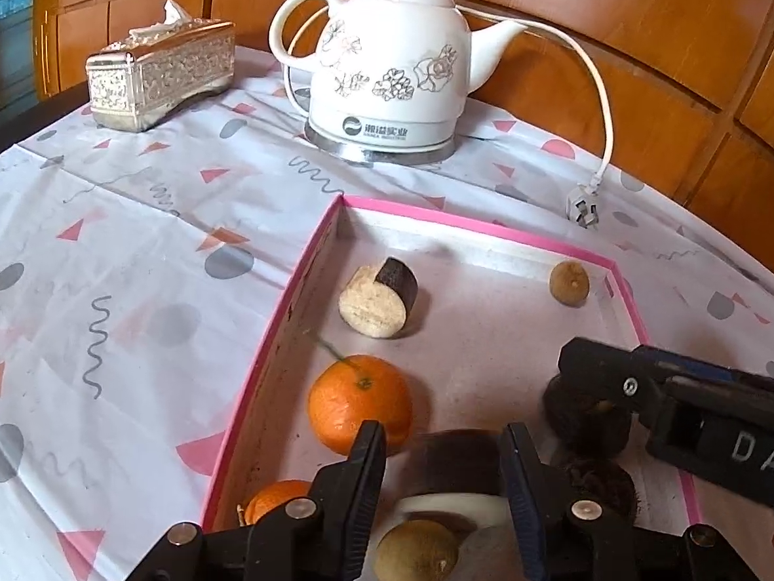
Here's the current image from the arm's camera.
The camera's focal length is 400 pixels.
Input: Please compare the small tan fruit located at (x=569, y=281) and the pink-rimmed tray located at (x=266, y=356) and say which is nearer to the camera.
1) the small tan fruit
2) the pink-rimmed tray
Output: 2)
Input: farther from camera: the tan round fruit located at (x=417, y=555) or the white electric kettle located at (x=398, y=71)?
1) the tan round fruit
2) the white electric kettle
Output: 2)
Input: What would you say the width of the small tan fruit located at (x=569, y=281) is in millimetres?
Output: 27mm
